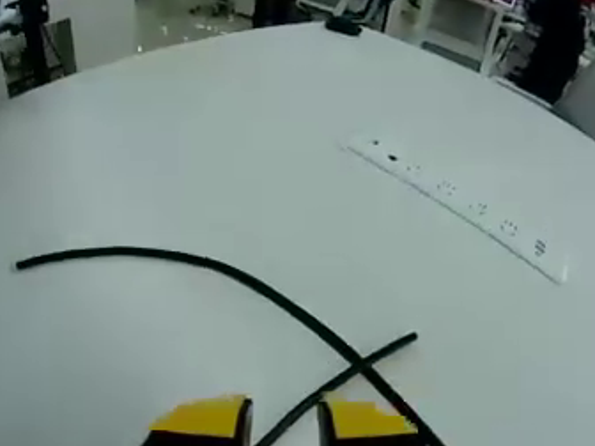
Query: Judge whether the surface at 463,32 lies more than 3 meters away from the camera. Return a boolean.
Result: false
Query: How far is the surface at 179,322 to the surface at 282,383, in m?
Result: around 0.080 meters
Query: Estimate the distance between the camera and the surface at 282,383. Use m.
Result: around 0.215 meters
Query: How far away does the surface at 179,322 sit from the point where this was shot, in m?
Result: around 0.237 meters
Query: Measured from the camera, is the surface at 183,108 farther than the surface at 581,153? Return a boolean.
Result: false
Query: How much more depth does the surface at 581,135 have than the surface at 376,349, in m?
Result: around 0.413 meters
